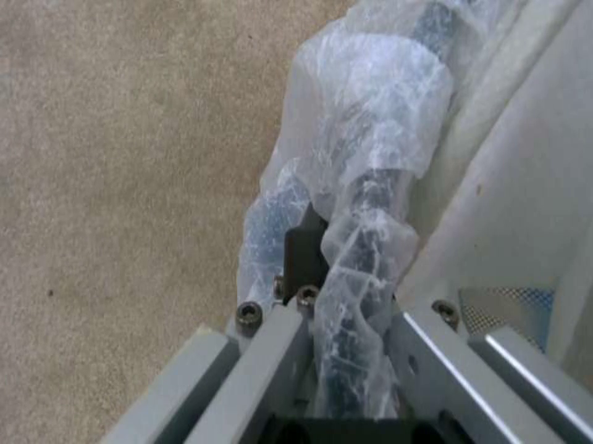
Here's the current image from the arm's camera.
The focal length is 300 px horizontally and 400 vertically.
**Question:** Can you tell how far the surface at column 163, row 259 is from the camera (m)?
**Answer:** 0.366 metres.

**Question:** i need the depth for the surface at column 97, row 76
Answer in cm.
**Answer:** 39.0 centimetres.

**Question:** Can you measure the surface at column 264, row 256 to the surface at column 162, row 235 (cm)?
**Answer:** 27.2 centimetres.

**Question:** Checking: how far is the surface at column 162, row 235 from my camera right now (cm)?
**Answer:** 37.1 centimetres.

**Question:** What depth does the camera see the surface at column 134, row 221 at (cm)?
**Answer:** 36.9 centimetres.

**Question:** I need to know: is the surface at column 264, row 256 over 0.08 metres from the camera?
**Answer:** Yes.

